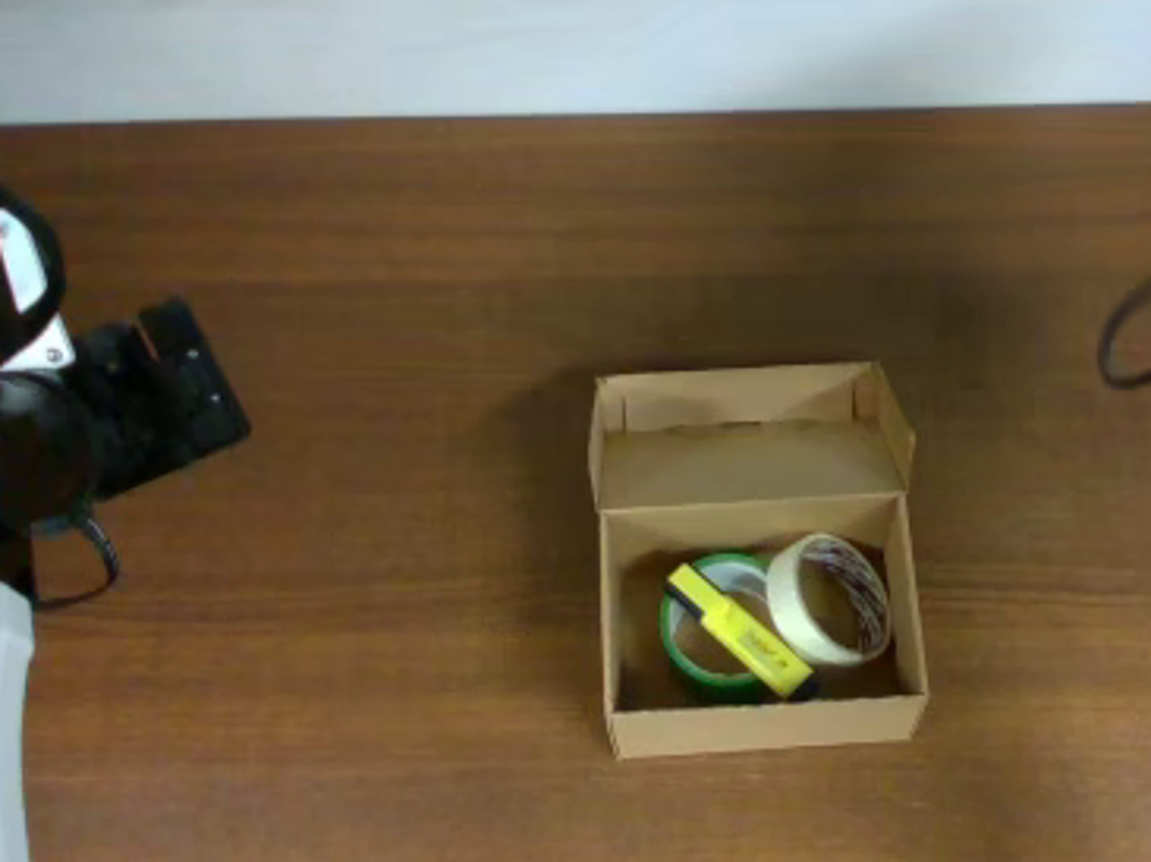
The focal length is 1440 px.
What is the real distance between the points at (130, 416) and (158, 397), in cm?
1.4
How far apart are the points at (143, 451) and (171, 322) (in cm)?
6.1
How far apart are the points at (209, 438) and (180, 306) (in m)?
0.059
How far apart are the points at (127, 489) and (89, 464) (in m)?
0.046
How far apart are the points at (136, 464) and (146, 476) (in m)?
0.006
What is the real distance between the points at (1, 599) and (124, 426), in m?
0.181
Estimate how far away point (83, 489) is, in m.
0.571
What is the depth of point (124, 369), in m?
0.604
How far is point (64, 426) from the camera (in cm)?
54.6
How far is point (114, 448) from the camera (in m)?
0.601
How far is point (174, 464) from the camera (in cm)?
61.4
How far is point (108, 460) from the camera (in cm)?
59.4
